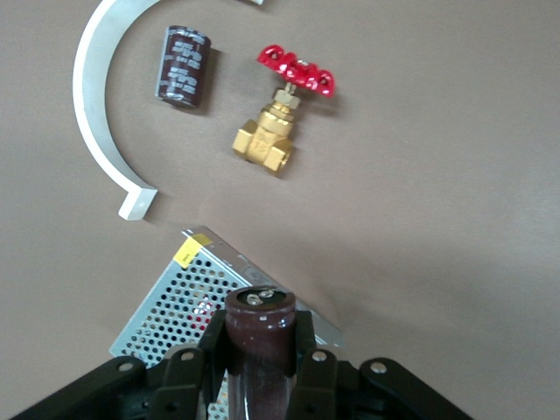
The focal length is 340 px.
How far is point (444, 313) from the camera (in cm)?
23.5
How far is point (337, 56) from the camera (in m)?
0.232
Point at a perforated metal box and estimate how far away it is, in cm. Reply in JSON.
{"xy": [206, 269], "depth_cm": 21.3}
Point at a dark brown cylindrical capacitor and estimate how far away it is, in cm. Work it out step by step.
Location: (185, 52)
Edges: (177, 105), (190, 28)
Size in the image = √((190 - 177)² + (105 - 28)²) = 78 px
Real size ≈ 4.9 cm
Distance from the camera = focal length × real size / size in the image = 340 × 4.9 / 78 = 21.4 cm
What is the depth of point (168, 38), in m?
0.218
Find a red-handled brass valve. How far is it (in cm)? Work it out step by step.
Location: (263, 143)
Edges: (250, 161), (303, 61)
Size in the image = √((303 - 250)² + (161 - 61)²) = 113 px
Real size ≈ 7.0 cm
Distance from the camera = focal length × real size / size in the image = 340 × 7.0 / 113 = 21.1 cm
